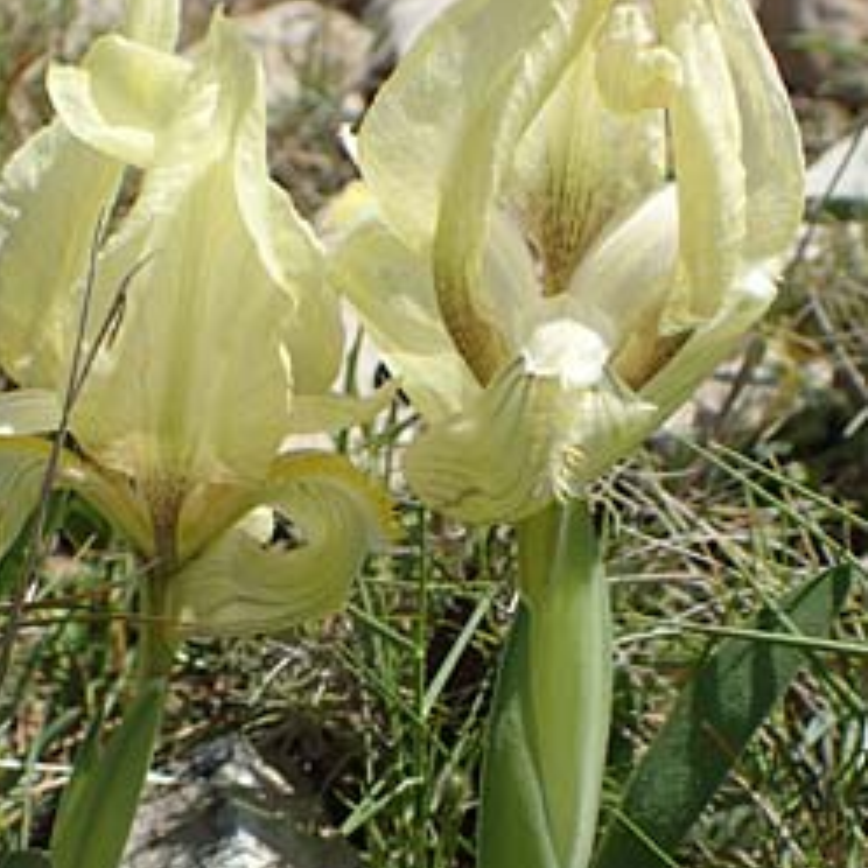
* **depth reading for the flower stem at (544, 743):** 41.5 cm
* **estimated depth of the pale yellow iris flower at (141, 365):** 39.1 cm
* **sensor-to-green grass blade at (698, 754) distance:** 42.8 cm
